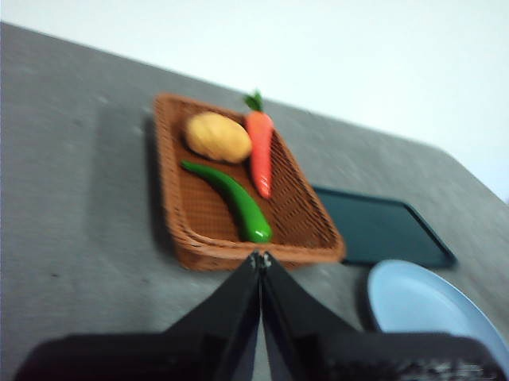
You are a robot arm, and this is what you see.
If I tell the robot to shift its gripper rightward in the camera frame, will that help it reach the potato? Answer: no
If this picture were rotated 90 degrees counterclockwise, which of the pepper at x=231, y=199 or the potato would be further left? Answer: the potato
